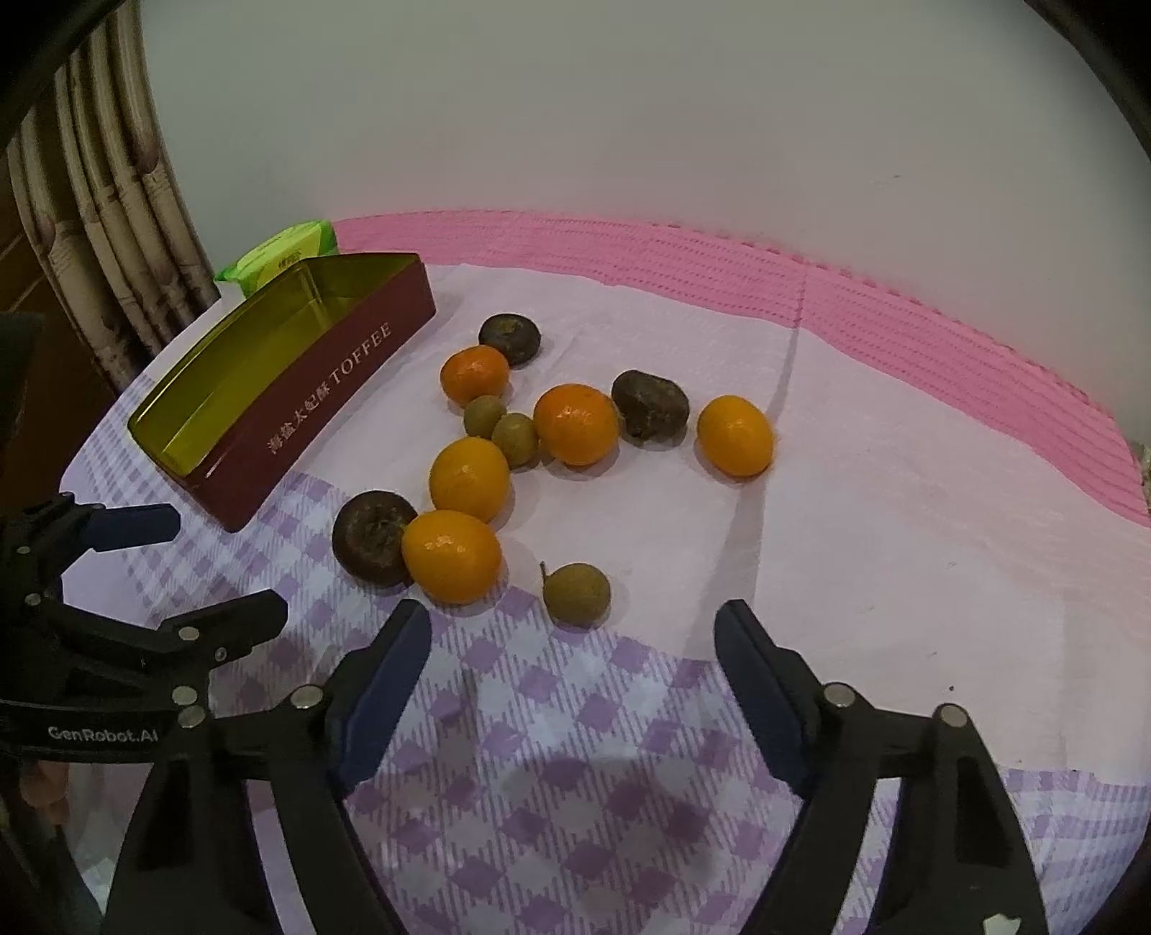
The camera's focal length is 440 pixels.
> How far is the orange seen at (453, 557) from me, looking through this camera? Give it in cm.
It's 16.0 centimetres away.
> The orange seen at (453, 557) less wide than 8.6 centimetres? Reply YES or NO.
YES
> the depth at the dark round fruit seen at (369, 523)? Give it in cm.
It's roughly 17.4 centimetres from the lens.
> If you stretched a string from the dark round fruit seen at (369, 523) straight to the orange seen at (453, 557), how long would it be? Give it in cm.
It comes to 4.6 centimetres.
